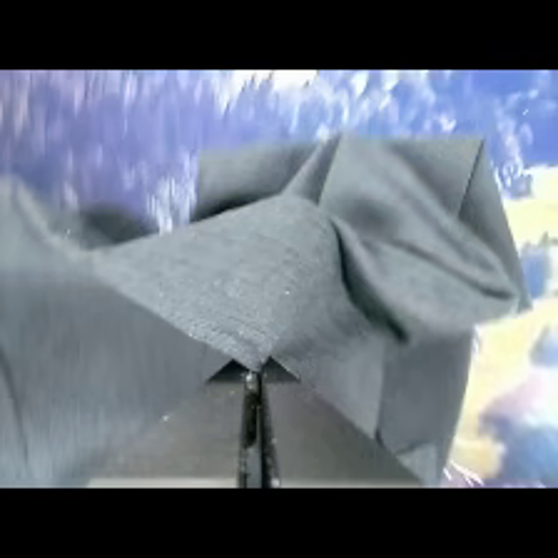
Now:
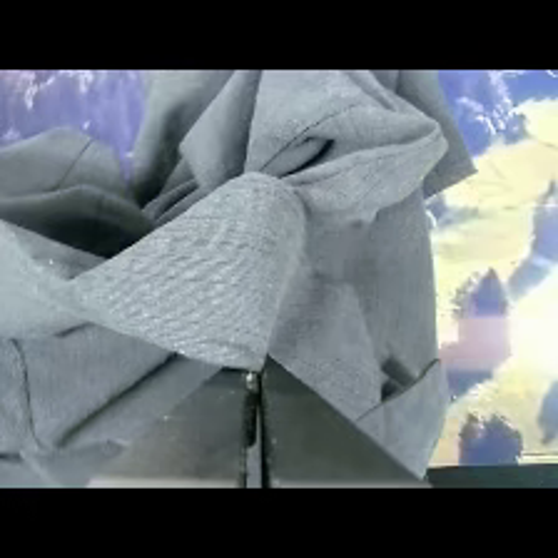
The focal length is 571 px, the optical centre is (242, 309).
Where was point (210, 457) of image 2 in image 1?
on the gripper
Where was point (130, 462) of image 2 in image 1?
on the gripper
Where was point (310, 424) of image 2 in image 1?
on the gripper
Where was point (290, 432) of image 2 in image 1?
on the gripper
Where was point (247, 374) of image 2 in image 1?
moved
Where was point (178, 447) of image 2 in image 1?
on the gripper
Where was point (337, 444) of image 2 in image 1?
on the gripper
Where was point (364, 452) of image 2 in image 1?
on the gripper
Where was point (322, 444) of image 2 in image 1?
on the gripper
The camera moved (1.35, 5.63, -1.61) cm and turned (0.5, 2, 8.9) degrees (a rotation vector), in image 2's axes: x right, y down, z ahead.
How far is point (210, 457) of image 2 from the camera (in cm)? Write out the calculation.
Match in image 1: it moves with the camera, so can't triangulate
Estimated depth ≈ 10.3 cm
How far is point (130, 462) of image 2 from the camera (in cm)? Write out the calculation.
Match in image 1: it moves with the camera, so can't triangulate
Estimated depth ≈ 10.0 cm
